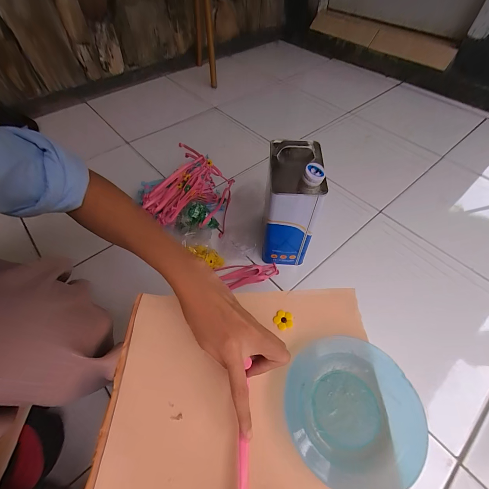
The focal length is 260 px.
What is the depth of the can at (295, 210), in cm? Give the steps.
Opposite edges: (301, 140), (290, 264)
True size ~ 28.5 cm
Apparent size = sqrt((301 - 290)**2 + (264 - 140)**2) = 124 px
Depth = focal length * true size / apparent size = 260 * 28.5 / 124 = 59.8 cm
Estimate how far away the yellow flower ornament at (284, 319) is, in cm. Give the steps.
Opposite edges: (282, 309), (282, 330)
True size ~ 2.6 cm
Apparent size = 330 - 309 = 21 px
Depth = focal length * true size / apparent size = 260 * 2.6 / 21 = 32.2 cm
